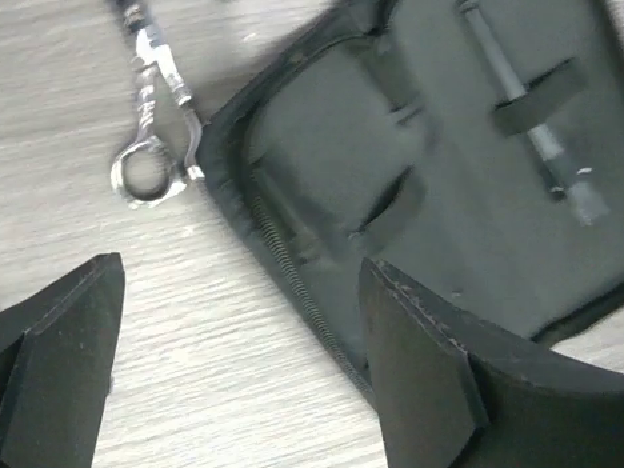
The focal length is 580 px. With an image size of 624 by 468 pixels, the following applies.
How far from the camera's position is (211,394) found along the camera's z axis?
278 mm

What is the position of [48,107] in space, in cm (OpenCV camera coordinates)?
(-10.2, -4.9, 21.0)

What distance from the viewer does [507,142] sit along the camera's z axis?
10.86 inches

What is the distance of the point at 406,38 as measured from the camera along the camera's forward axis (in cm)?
24.1

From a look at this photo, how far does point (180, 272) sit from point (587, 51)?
0.688 ft

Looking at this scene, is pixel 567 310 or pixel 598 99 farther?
pixel 567 310

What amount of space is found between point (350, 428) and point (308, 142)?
0.163 m

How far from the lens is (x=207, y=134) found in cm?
20.6

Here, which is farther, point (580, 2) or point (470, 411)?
point (580, 2)

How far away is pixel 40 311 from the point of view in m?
0.100

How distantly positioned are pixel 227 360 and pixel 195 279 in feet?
0.151

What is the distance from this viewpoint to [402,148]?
261 millimetres

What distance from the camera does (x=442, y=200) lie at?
0.273 meters

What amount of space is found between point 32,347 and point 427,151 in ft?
0.686

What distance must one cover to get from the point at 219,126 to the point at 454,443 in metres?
0.148

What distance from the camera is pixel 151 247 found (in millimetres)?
243

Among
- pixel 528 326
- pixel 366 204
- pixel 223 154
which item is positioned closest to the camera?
pixel 223 154

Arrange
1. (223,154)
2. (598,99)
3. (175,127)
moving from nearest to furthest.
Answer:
1. (223,154)
2. (175,127)
3. (598,99)

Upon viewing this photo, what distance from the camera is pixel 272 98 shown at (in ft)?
0.714

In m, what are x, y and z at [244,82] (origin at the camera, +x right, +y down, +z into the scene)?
(-0.028, -0.063, 0.233)

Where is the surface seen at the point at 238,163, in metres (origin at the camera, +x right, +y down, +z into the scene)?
(-0.028, -0.026, 0.211)

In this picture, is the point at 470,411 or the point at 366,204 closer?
the point at 470,411

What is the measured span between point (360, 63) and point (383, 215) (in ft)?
0.216
